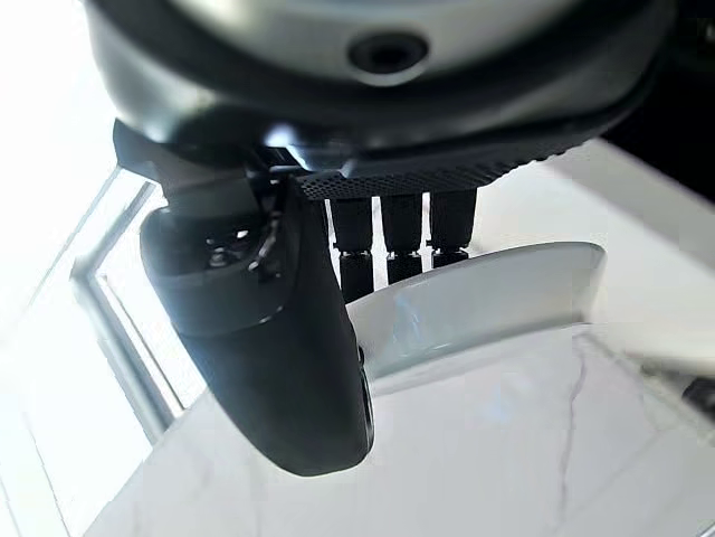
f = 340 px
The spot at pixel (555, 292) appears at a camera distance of 138 millimetres.
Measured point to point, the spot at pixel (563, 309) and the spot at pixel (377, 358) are 81 millimetres apart.
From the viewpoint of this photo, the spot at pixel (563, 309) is 141 millimetres away.
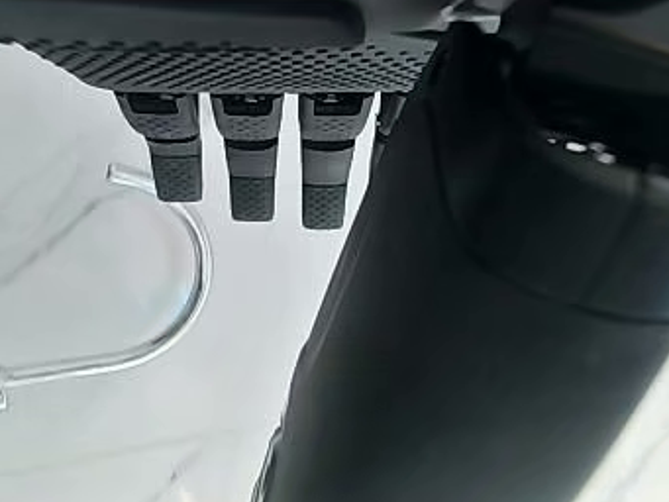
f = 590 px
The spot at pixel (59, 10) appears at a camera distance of 58 millimetres.
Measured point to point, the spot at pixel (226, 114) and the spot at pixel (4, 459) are 622 millimetres apart.
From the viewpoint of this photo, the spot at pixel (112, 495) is 675 millimetres away.
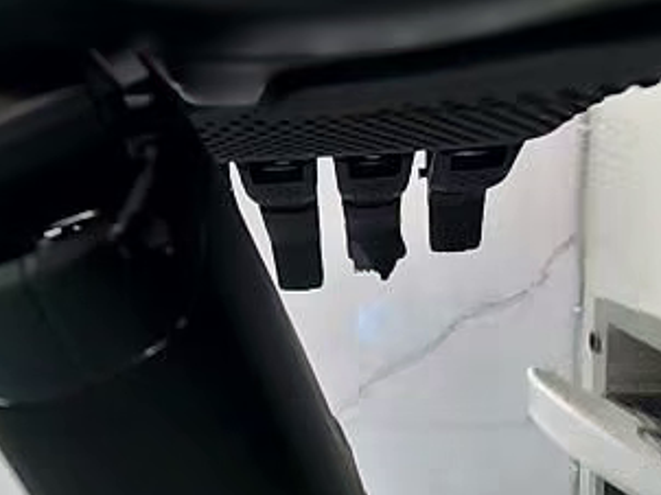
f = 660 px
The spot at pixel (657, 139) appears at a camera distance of 478 millimetres.
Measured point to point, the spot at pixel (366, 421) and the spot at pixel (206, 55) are 772 millimetres apart.
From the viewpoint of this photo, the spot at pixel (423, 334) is 773 millimetres away.
